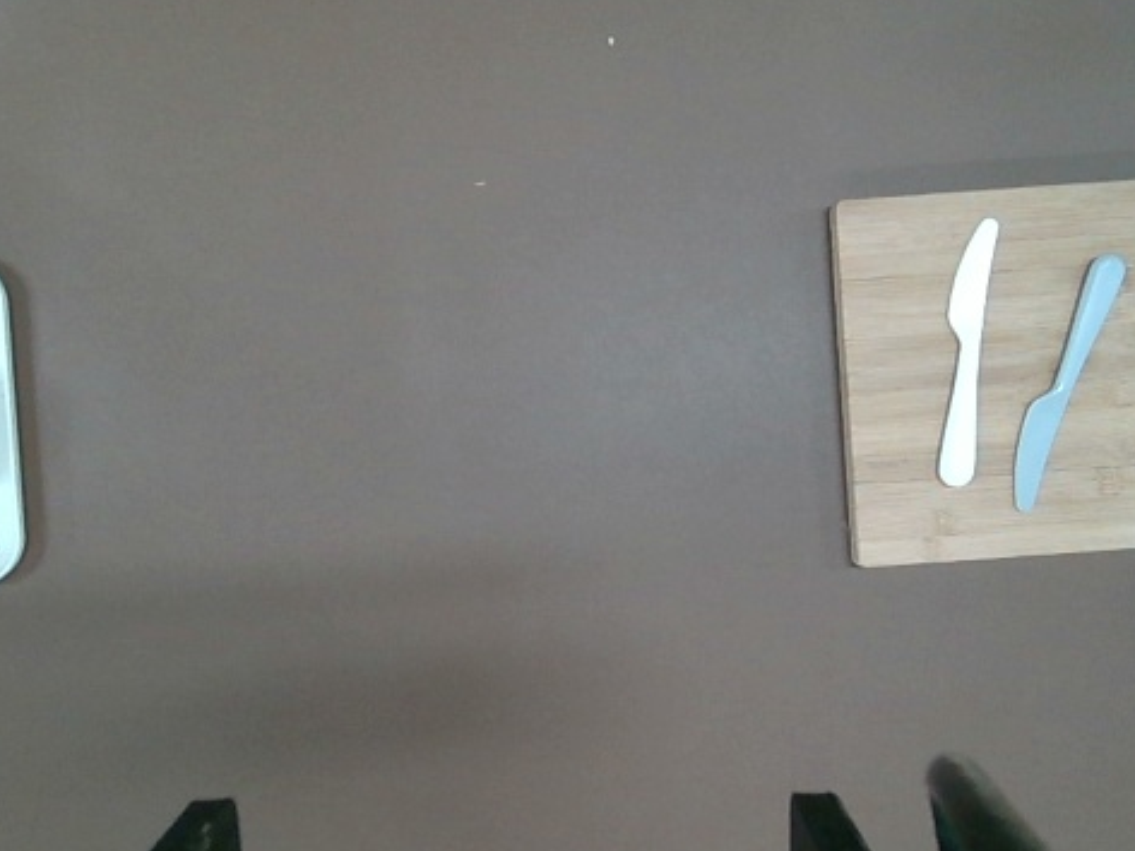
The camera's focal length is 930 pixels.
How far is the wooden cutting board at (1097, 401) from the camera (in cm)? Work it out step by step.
Actual size ≈ 23.6 cm
Edge pixels: (1083, 186), (1108, 548)
Size in pixels = sqrt((1108 - 1083)^2 + (548 - 186)^2) = 363 px
Depth = focal length * actual size / size in pixels = 930 * 23.6 / 363 = 60.5 cm
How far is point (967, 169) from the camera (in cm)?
61.0
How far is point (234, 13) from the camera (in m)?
0.612
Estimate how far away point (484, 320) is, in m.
0.616
